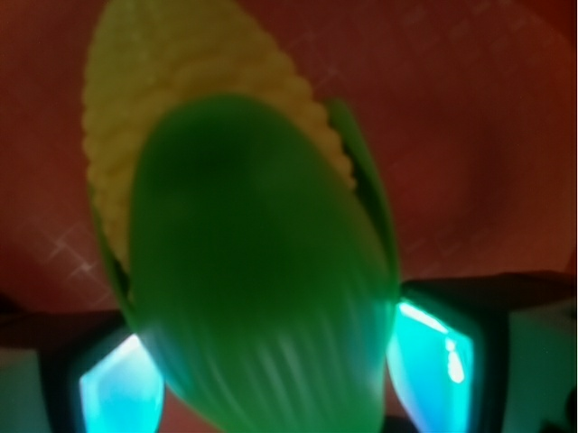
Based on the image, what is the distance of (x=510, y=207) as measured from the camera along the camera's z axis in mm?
81

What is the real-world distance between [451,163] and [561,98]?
1.54 inches

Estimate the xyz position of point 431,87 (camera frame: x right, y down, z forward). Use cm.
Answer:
(3.7, -3.2, 6.9)

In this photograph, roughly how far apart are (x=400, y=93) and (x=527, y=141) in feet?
0.136

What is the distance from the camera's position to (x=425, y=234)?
8.1 cm

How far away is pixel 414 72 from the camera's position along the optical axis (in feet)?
0.219

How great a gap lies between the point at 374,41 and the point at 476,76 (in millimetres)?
28

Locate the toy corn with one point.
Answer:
(245, 262)

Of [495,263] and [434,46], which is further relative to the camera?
[495,263]

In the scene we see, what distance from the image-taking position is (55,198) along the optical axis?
0.067 meters

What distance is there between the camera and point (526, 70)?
0.069 metres

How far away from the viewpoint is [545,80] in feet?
0.232

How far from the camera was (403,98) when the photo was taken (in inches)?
2.71

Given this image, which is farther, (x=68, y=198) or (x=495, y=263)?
(x=495, y=263)

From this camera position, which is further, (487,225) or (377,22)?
(487,225)

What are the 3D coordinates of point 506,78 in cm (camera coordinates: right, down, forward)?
(5.9, -3.6, 6.9)

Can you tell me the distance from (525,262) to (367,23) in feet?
0.286

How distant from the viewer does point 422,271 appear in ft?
0.279
